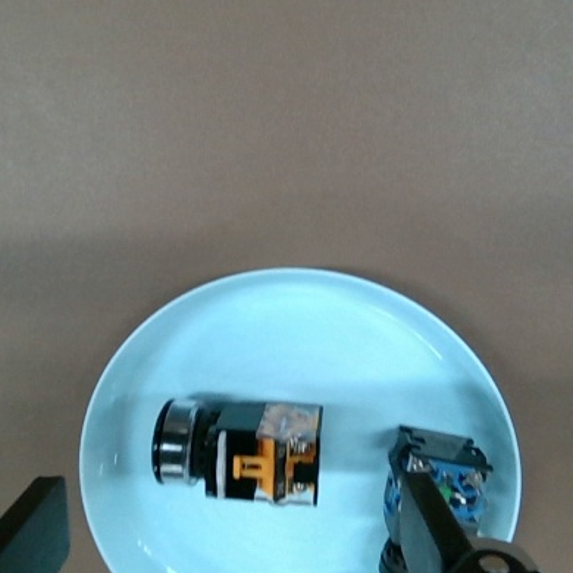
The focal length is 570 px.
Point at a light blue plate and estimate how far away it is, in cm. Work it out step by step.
Pixel: (319, 337)
Opposite edges: (81, 442), (516, 442)
Apparent span = 516 - 81 = 435 px
Physical span ≈ 17.9 cm
Distance = focal length × physical span / apparent span = 570 × 17.9 / 435 = 23.5 cm
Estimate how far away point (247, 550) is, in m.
0.258
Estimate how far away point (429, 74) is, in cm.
22.4
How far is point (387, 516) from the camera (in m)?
0.231
